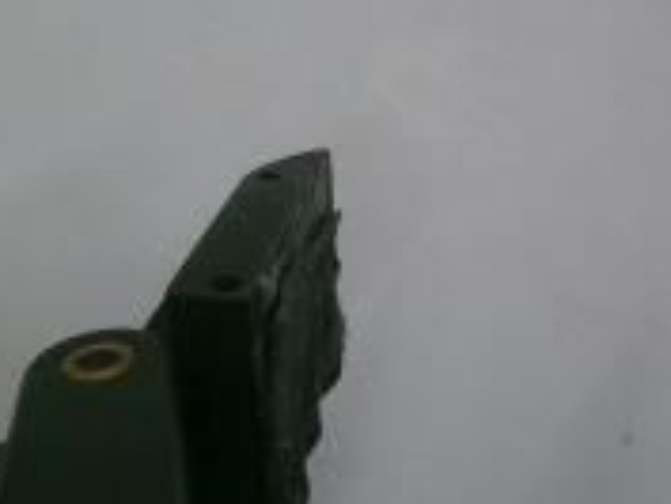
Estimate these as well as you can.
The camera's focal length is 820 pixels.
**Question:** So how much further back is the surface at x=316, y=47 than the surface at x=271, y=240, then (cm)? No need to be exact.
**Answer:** 10 centimeters

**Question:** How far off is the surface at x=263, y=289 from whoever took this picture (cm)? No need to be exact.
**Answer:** 8 centimeters

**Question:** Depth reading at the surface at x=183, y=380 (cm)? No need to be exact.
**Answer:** 8 centimeters

